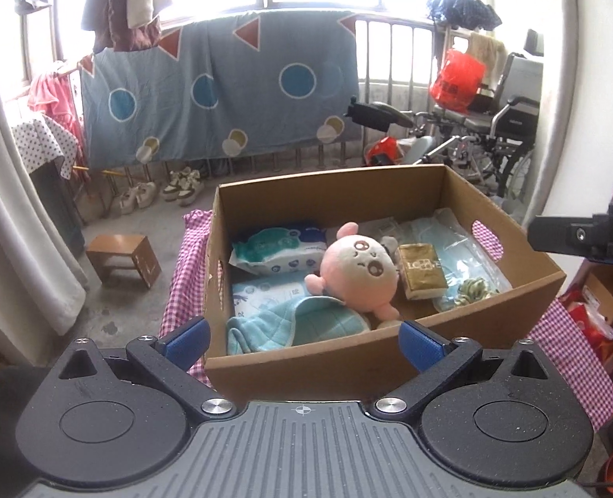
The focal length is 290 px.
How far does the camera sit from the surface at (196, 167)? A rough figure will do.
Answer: 1.68 m
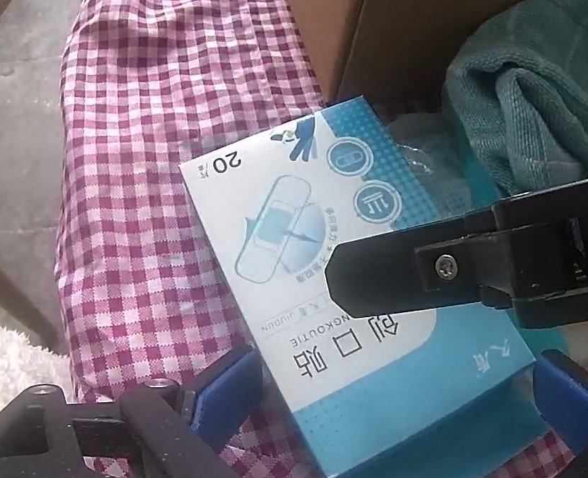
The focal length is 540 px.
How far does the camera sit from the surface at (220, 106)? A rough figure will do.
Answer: 0.20 m
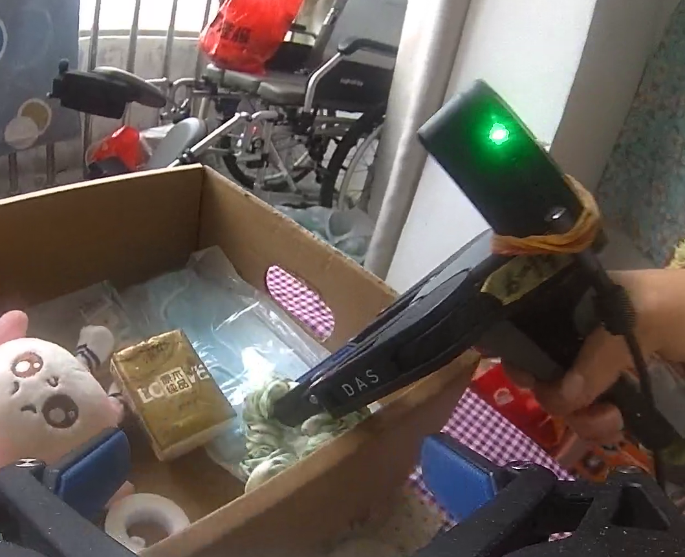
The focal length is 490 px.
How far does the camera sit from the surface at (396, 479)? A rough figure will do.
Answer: 0.28 m
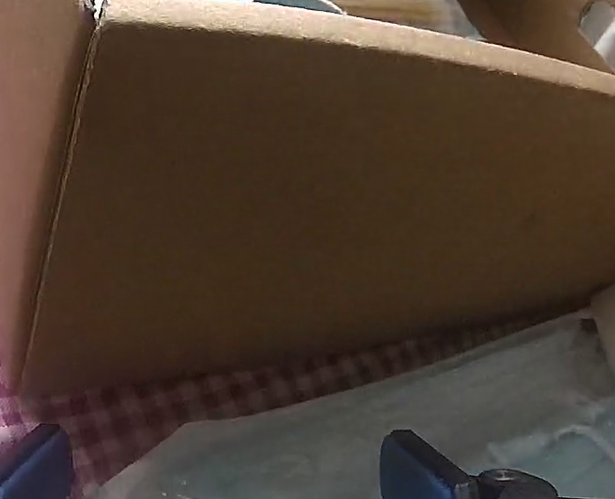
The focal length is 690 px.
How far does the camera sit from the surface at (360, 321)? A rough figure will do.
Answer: 0.19 m
